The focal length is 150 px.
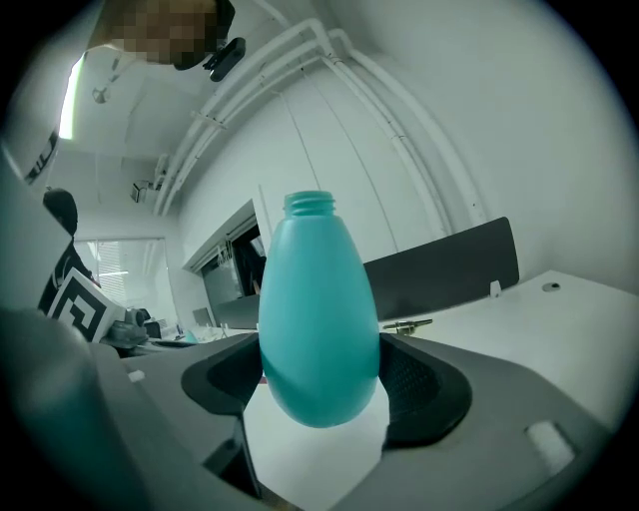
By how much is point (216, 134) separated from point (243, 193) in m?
0.803

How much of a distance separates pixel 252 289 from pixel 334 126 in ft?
5.653

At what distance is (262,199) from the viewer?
3.516ft

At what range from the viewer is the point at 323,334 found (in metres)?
0.070

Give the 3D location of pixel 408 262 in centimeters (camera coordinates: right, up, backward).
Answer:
(30.1, -3.0, -46.8)

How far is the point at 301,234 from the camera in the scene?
0.267 feet

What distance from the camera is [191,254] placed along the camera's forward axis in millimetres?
1711

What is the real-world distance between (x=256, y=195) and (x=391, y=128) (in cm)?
101.2

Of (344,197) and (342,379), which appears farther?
(344,197)

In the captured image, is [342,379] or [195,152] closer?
[342,379]

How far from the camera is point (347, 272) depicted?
0.081 metres

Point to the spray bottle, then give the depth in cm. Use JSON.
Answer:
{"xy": [318, 320], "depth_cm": 7.1}

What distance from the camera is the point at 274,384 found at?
0.078 m

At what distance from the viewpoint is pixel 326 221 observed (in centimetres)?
8.4

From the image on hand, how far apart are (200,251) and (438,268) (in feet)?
7.397

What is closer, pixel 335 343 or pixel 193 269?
pixel 335 343

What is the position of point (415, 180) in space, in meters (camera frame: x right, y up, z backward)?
(0.437, 0.338, -0.581)

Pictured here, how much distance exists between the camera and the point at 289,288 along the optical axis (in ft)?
0.253
